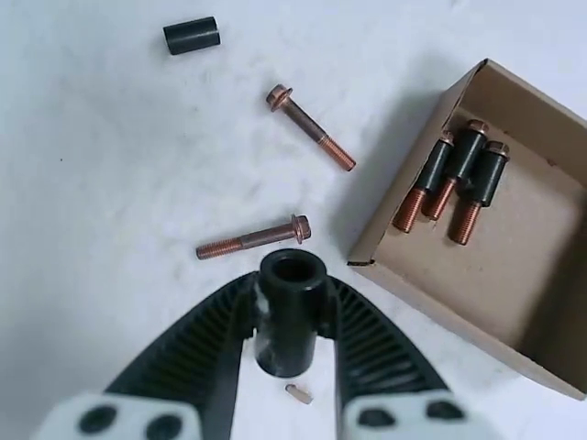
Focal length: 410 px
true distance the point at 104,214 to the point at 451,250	9.2 inches.
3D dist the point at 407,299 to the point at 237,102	6.8 inches.
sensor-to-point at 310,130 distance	10.8 inches.
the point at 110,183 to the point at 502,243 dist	10.6 inches.
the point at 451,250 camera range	11.4 inches.
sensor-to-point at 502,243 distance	11.6 inches.
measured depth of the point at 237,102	11.0 inches.
